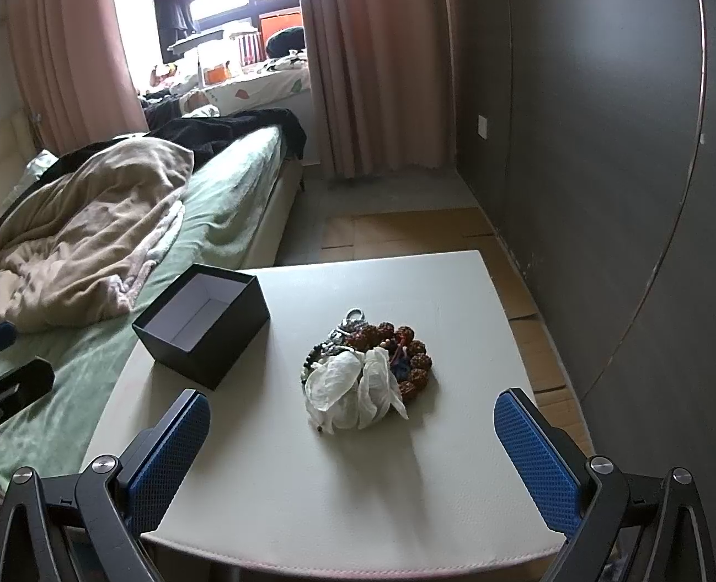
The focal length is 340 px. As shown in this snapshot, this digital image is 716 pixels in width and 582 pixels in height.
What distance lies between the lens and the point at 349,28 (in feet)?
3.894

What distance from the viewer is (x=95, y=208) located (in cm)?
55.0

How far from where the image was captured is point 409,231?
1.315 m

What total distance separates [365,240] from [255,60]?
1.754m

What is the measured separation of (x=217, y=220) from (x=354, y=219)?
831 millimetres

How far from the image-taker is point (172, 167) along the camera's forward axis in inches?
27.69

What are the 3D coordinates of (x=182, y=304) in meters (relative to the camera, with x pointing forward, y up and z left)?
(0.373, -0.016, 0.212)

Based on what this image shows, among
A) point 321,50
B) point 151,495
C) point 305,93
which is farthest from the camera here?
point 305,93

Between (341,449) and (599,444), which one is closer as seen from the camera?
(341,449)

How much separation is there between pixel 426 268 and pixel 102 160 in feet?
2.556

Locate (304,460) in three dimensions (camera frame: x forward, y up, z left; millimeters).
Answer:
(248, -137, 43)

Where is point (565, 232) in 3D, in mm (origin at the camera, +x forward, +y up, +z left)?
(730, 147, -519)

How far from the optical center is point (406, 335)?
31.2 cm

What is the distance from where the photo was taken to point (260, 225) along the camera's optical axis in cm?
94.8

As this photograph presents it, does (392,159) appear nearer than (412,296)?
No

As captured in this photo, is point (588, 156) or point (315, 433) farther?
point (588, 156)

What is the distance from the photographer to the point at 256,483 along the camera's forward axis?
233 mm

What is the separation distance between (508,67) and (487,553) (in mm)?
1193

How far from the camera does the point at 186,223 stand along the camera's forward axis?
0.632 metres

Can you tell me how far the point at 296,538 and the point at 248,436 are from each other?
0.103 metres

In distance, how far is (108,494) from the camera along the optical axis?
4.9 cm

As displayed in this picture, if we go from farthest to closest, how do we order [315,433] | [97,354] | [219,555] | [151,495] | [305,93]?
[305,93] → [97,354] → [315,433] → [219,555] → [151,495]

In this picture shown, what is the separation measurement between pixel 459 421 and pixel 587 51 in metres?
0.753
